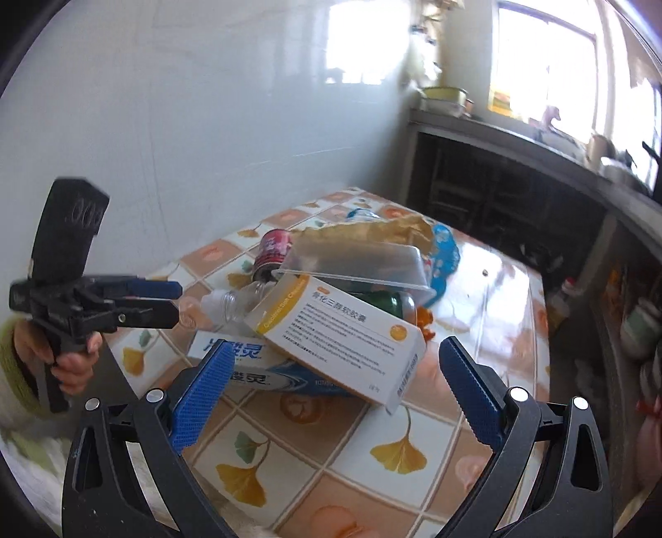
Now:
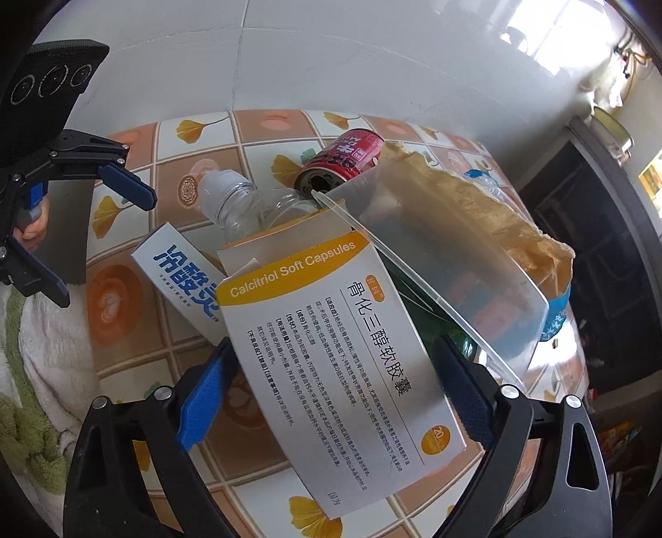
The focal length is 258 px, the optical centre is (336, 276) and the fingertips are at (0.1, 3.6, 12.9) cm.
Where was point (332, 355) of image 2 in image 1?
[323, 323]
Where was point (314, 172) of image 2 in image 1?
[261, 269]
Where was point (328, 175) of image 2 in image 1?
[270, 266]
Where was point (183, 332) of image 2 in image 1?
[240, 392]
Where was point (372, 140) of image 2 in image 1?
[280, 233]
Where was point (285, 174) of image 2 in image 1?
[240, 284]
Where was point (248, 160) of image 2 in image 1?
[211, 286]
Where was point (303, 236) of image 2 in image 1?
[280, 291]
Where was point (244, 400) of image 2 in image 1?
[300, 407]
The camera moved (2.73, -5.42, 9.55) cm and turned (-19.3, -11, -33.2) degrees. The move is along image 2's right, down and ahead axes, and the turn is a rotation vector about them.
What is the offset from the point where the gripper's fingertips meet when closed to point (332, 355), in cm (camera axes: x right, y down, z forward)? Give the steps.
Same point in image 1: (323, 323)
Lens distortion: small
With the camera's turn undone = (323, 323) rotated by (19.3, 11, 33.2) degrees = (372, 239)
Shift in y = 239 - 355 = -116 px
Pixels from centre = 239 - 276 = -37 px
Depth = (focal length * move down - pixels from centre * move ahead) / shift = (258 * (-5.42) - (-37) * 9.55) / (-116) = (-1398.36 - (-353.35)) / (-116) = -1045.01 / (-116) = 9.0 cm
Right of the camera = (x - centre x) * depth / focal length = (332 - 336) * 9.0 / 258 = -0.1 cm
Down from the camera = (y - centre y) * depth / focal length = (355 - 276) * 9.0 / 258 = 2.8 cm
Offset = (right, down, depth) - fingertips = (-0.1, 2.8, 9.0) - (0.1, 3.6, 12.9) = (-0.2, -0.8, -3.9) cm
Between the fingers? maybe
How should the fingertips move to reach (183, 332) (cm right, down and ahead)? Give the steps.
Same point in image 1: (240, 392)
Lens distortion: noticeable, but triangulation still works here
With the camera's turn undone = (240, 392) rotated by (19.3, 11, 33.2) degrees = (276, 250)
Shift in x = 276 - 183 = 93 px
Pixels from centre = 276 - 336 = -60 px
Depth = (focal length * move right - pixels from centre * move ahead) / shift = (258 * 2.73 - (-60) * 9.55) / 93 = (704.34 - (-573)) / 93 = 1277.34 / 93 = 13.7 cm
Right of the camera: about -9.5 cm
Down from the camera: about 3.5 cm
Offset = (right, down, depth) - fingertips = (-9.5, 3.5, 13.7) - (0.1, 3.6, 12.9) = (-9.6, -0.1, 0.8) cm
Between the fingers? no
